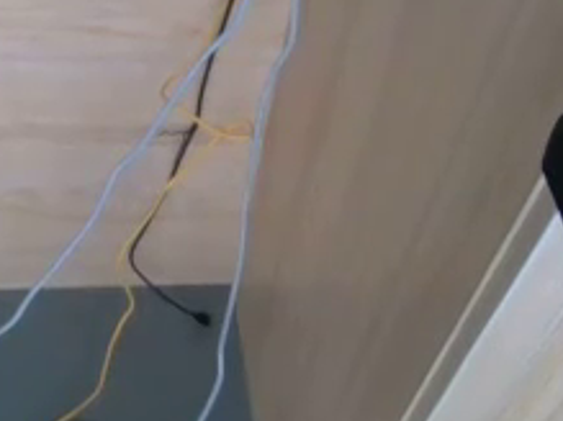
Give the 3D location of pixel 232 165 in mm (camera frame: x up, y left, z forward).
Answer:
(53, 65, 1067)

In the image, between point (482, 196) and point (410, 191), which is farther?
point (410, 191)

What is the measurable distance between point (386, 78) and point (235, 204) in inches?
19.56

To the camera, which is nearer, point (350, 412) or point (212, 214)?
point (350, 412)

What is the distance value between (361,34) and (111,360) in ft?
2.107

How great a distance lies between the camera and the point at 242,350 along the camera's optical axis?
119.7 cm

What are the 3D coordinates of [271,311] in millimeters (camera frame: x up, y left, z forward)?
(-125, 17, 1040)

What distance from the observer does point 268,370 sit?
105.0cm

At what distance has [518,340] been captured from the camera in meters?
0.552

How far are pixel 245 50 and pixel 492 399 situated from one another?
0.481 metres

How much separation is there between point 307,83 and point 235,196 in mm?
286

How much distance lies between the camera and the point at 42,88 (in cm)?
93.9

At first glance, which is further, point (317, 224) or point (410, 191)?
point (317, 224)

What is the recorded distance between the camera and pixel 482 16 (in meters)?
0.516

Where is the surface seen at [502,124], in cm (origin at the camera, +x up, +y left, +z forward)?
(4.7, -12.0, 49.5)

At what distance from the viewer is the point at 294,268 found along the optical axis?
36.59 inches

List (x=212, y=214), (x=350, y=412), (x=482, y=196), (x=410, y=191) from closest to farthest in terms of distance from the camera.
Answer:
(x=482, y=196), (x=410, y=191), (x=350, y=412), (x=212, y=214)

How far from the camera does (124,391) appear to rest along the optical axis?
1136 millimetres

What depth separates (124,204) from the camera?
110.0 cm

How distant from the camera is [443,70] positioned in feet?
1.854

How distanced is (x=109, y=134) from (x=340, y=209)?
355mm

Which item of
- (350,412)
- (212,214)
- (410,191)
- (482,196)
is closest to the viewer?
(482,196)

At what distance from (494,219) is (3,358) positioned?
2.698 feet
